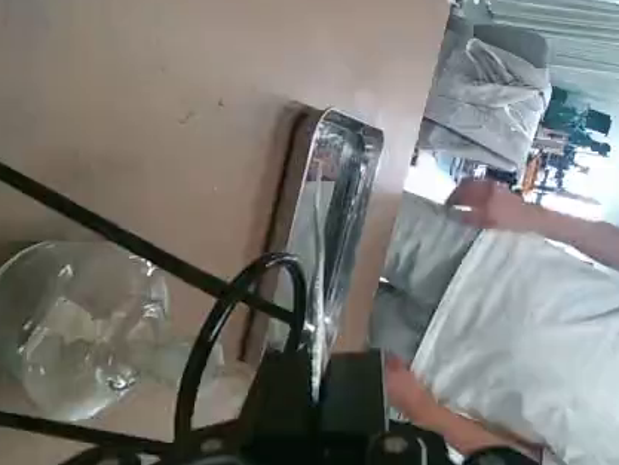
The image puts point (15, 436) at a depth of twenty-nine centimetres.
Measured from the camera, the white shirt near (594, 358) sits behind point (100, 173) by fifty-nine centimetres.
For the burner near (64, 335) versus point (178, 213), closer to the camera is the burner near (64, 335).
